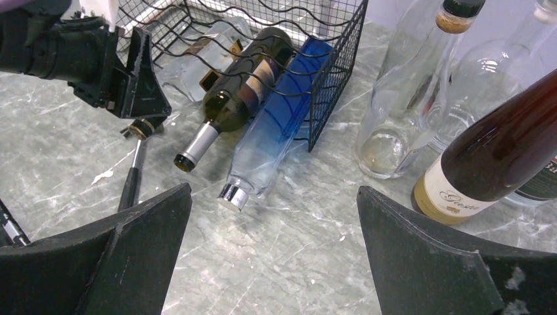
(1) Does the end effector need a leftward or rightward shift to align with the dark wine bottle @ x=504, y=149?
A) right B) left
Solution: A) right
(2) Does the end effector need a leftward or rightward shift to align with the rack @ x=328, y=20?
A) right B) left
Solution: A) right
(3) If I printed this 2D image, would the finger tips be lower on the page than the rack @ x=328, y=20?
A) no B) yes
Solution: B) yes
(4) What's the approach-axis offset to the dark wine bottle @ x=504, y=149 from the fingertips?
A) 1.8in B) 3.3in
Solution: B) 3.3in
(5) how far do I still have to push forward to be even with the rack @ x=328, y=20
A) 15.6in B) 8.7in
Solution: A) 15.6in
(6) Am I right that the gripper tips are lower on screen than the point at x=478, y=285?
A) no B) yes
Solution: A) no
